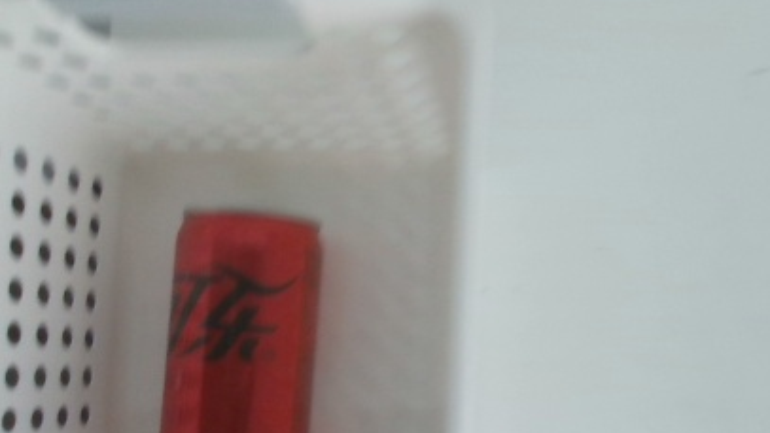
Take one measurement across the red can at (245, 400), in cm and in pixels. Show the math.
Actual span ≈ 5.0 cm
Endpoints: (166, 394), (309, 405)
Apparent span = sqrt((309 - 166)^2 + (405 - 394)^2) = 143 px
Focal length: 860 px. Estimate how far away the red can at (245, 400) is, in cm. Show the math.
Depth = focal length * actual span / apparent span = 860 * 5.0 / 143 = 30.1 cm
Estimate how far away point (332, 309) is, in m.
0.35
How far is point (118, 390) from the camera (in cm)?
35.2
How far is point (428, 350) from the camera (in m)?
0.35
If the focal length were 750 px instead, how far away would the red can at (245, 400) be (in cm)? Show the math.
Depth = focal length * actual span / apparent span = 750 * 5.0 / 143 = 26.2 cm
